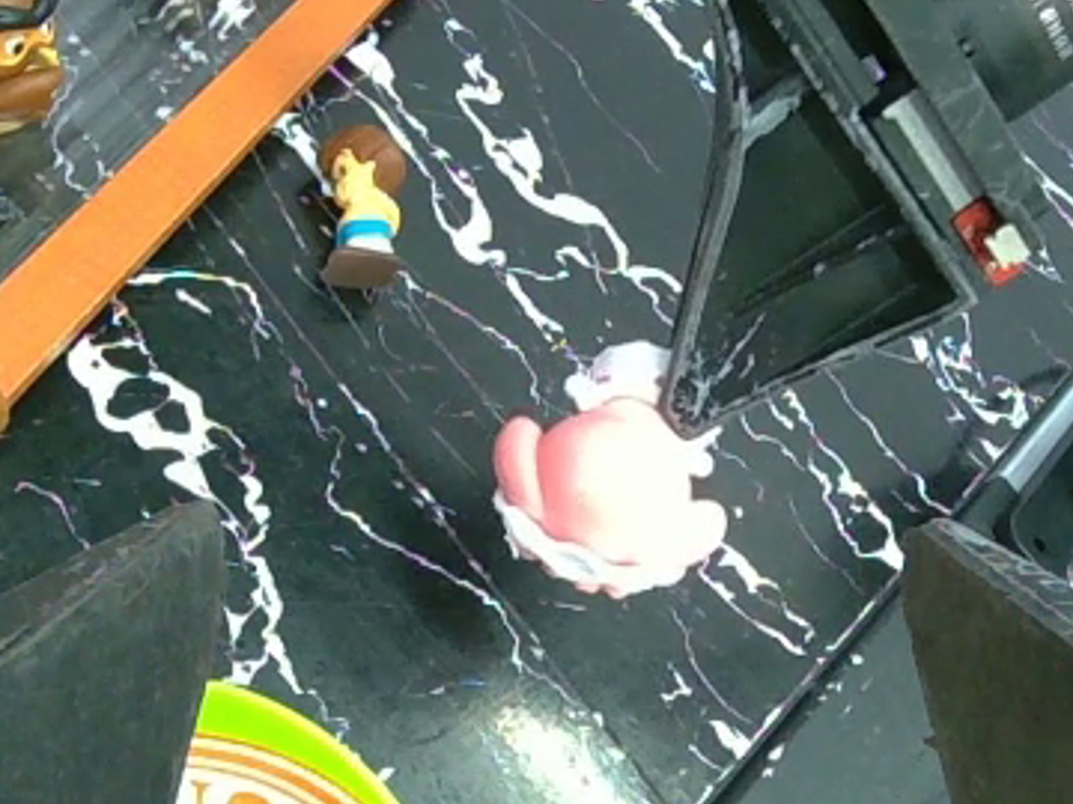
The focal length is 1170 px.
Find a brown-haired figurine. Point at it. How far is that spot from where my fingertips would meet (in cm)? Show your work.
Where the fingertips would meet: at (567, 549), depth ≈ 14.9 cm
Brown-haired figurine: at (362, 162), depth ≈ 35.4 cm
Forward = object depth - fingertip depth = 35.4 - 14.9 = 20.5 cm
Right of the fingertips ≈ -6.5 cm
Down from the fingertips ≈ -9.1 cm
Straight-line distance = √(forward² + right² + down²) = √(20.5² + (-6.5)² + (-9.1)²) = 23.4 cm
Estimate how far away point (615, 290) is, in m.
0.41
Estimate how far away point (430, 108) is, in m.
0.41
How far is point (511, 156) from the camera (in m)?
0.41
